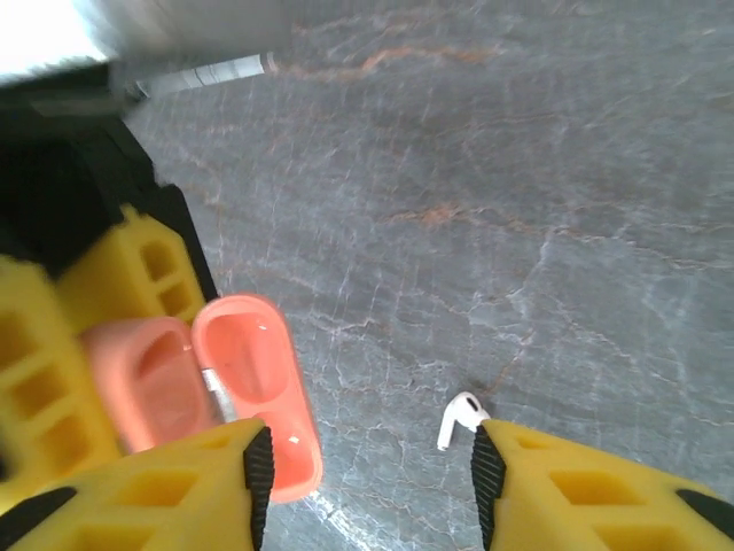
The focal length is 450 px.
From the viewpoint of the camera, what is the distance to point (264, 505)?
0.089 meters

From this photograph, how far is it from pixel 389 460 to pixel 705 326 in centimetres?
17.2

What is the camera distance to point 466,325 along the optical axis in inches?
9.65

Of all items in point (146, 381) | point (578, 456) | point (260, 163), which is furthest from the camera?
point (260, 163)

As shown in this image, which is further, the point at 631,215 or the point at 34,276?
the point at 631,215

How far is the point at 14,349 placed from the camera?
7.9 centimetres

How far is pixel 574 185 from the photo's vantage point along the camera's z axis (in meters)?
0.239

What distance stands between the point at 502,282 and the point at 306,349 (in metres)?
0.122

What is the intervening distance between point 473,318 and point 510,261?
0.037 m

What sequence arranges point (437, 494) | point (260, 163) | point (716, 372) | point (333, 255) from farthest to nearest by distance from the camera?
point (260, 163) > point (333, 255) > point (437, 494) > point (716, 372)

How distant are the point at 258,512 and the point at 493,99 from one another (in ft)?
0.807

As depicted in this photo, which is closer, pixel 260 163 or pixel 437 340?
pixel 437 340

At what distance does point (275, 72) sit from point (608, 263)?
246 millimetres

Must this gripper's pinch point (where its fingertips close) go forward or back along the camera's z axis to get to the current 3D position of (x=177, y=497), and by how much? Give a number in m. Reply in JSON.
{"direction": "back", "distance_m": 0.023}

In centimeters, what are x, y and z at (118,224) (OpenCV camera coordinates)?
(-5.8, -1.1, 10.1)

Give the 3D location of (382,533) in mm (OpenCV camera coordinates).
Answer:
(6, 142, 242)

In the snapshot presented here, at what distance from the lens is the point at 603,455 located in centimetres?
7.2

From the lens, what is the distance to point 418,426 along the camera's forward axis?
245 millimetres

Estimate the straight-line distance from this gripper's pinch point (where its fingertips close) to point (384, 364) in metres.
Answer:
0.164

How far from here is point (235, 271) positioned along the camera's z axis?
0.297 m

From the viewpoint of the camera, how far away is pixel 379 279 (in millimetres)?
265

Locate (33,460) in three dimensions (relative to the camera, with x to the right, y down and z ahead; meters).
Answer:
(-0.060, 0.034, 0.079)

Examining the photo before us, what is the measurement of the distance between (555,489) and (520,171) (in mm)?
212

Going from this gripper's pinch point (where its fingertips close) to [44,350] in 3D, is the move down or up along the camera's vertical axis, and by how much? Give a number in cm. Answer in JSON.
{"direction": "up", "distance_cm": 2.1}

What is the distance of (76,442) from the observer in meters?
0.087

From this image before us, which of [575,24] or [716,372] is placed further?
[575,24]

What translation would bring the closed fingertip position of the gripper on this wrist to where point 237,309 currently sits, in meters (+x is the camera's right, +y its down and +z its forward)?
(-0.031, -0.027, 0.010)
